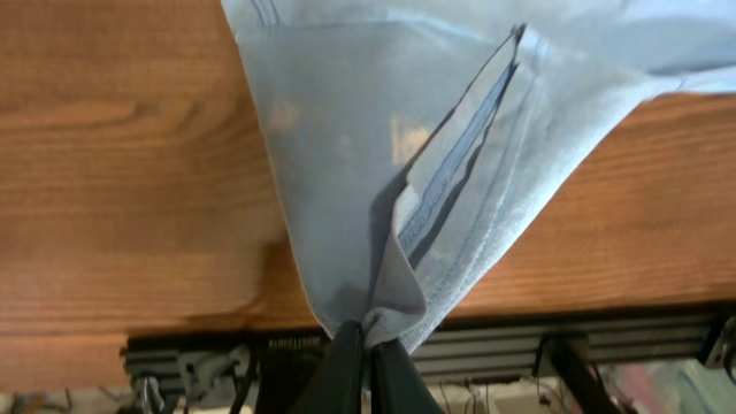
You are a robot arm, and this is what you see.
### From where this photo was taken, how far away is the point at (553, 140)? Use centimeters. Round it. Digits only.
29

### How much distance separates the camera from the point at (96, 36)? Use centimeters. Round it. Digits only.
24

### Depth reading at the point at (685, 68)? Use centimeters. Round it. Digits only.
27

